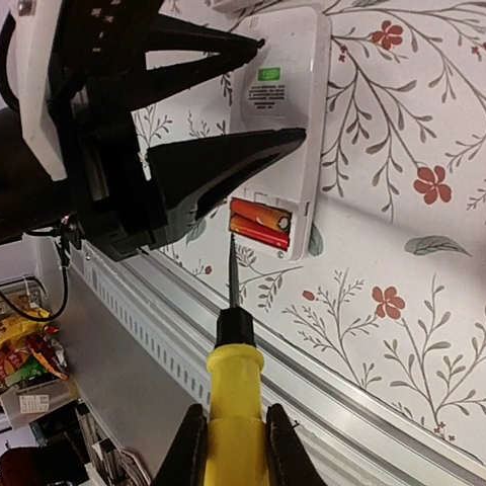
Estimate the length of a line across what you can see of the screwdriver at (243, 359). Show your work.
Real size ≈ 1.8 cm
Opposite edges: (208, 359), (263, 359)
Apparent size = 263 − 208 = 55 px
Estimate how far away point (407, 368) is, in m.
0.159
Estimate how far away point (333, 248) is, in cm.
18.0
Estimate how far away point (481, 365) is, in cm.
12.9
